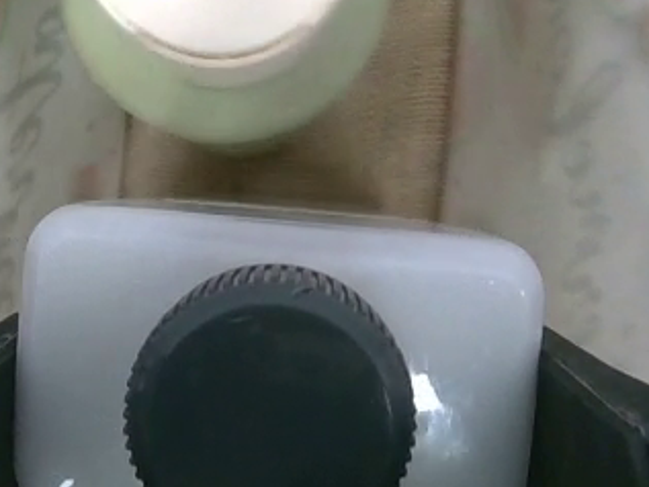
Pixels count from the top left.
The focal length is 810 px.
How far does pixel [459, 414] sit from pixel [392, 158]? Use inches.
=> The distance of pixel [392, 158] from pixel [459, 414] is about 7.2 inches.
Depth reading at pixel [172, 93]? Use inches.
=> The distance between the lens and pixel [172, 93] is 5.9 inches.
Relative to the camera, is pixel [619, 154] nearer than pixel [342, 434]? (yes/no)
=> No.
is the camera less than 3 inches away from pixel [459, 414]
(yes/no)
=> No.
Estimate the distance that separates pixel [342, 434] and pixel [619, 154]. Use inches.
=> The Euclidean distance from pixel [342, 434] to pixel [619, 154] measures 5.1 inches.
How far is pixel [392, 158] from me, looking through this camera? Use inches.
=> Relative to the camera, pixel [392, 158] sits at a depth of 11.3 inches.
